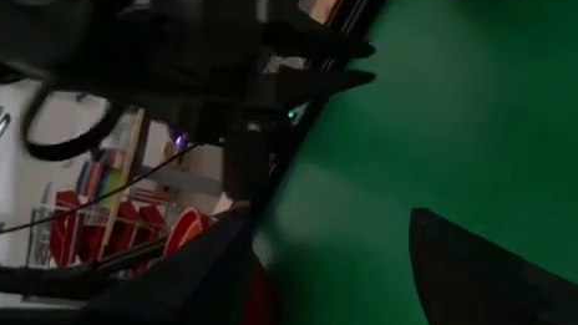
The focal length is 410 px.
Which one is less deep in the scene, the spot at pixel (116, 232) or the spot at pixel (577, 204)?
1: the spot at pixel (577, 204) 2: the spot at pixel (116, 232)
1
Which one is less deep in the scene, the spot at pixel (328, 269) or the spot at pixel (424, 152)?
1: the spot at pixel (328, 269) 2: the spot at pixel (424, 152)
2
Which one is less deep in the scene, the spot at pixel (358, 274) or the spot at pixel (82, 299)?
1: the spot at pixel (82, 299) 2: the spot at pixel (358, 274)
2
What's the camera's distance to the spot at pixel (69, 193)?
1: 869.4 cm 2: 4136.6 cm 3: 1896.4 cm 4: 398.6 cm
4
